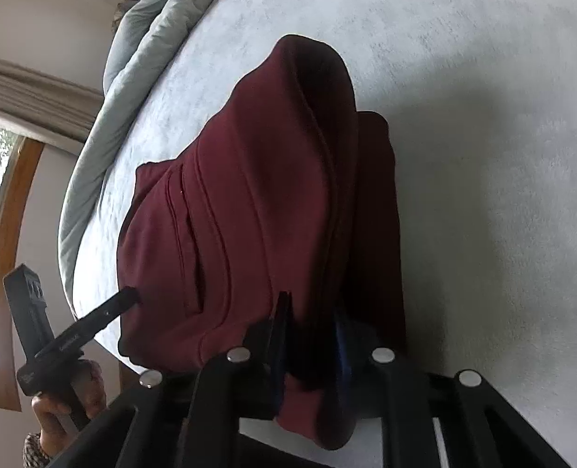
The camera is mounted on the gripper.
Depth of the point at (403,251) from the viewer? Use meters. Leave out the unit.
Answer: 0.145
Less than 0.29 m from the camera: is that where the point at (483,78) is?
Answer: yes
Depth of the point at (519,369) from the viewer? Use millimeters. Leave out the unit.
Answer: 89
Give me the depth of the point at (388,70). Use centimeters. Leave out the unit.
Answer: 17.9
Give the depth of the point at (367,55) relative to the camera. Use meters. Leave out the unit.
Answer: 0.198
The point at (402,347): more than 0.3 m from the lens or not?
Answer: no
